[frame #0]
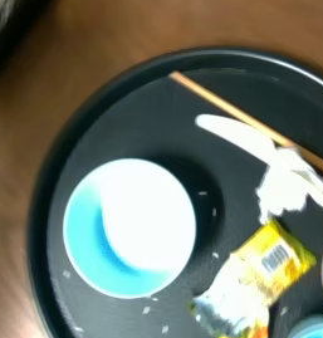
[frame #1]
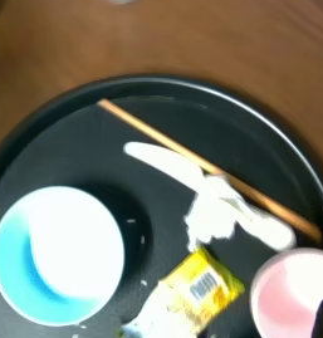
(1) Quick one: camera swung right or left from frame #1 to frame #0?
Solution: Left.
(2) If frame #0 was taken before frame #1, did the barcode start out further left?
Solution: No.
